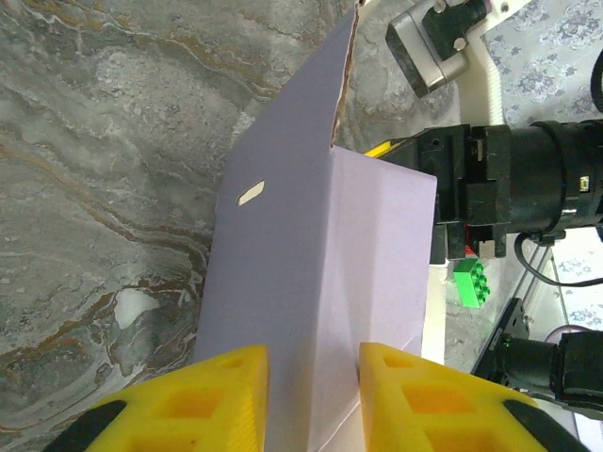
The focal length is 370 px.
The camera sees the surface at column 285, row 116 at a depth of 13 centimeters.
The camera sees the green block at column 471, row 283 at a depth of 41 centimeters.
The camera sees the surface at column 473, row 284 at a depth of 42 centimeters.
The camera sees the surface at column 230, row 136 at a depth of 23 centimeters.
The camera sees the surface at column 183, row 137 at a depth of 21 centimeters.
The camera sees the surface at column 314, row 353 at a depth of 9 centimeters.
